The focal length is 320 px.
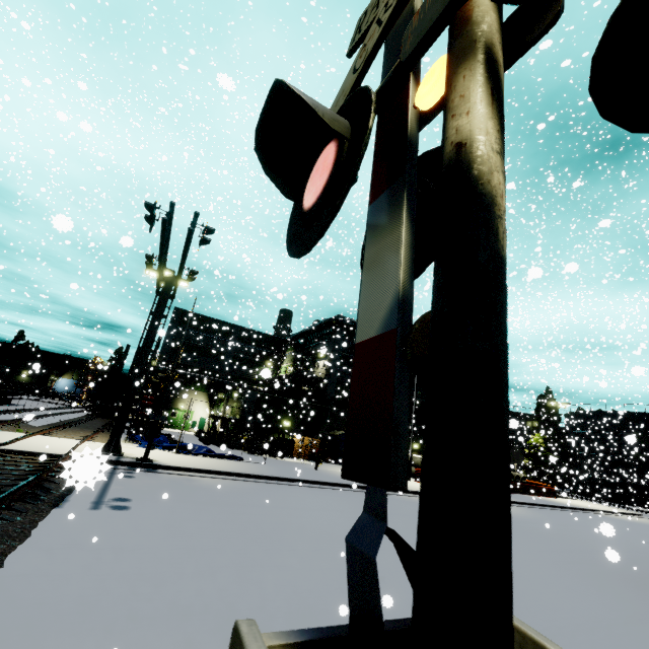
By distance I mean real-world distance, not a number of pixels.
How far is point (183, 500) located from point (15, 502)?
13.2ft

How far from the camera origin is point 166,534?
7.07 meters

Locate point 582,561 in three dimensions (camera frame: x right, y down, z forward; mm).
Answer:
(8711, 7992, 10953)

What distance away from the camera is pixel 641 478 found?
4228cm

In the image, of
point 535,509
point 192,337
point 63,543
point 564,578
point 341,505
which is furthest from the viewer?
point 192,337

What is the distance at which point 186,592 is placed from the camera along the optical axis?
16.2ft

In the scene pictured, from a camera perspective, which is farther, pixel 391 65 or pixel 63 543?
pixel 63 543

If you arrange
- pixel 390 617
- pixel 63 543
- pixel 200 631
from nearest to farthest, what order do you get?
pixel 200 631 < pixel 390 617 < pixel 63 543

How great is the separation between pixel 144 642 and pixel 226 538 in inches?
152

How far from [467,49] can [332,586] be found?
24.8 ft

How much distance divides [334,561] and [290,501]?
18.4 feet

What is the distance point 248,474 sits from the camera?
15.4 meters

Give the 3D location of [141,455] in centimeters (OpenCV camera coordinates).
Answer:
(-863, 619, 1530)

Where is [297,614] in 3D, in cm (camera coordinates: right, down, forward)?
(-41, 437, 489)

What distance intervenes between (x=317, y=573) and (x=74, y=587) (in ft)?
13.3

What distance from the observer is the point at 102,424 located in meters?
28.3

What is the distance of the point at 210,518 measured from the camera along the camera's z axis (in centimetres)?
869

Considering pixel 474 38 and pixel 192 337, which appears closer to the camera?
pixel 474 38

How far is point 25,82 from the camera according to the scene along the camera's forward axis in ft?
17.1

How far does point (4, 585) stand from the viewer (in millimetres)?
4387

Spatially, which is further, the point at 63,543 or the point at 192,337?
the point at 192,337

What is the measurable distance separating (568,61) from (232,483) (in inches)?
619

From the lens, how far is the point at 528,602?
678 centimetres
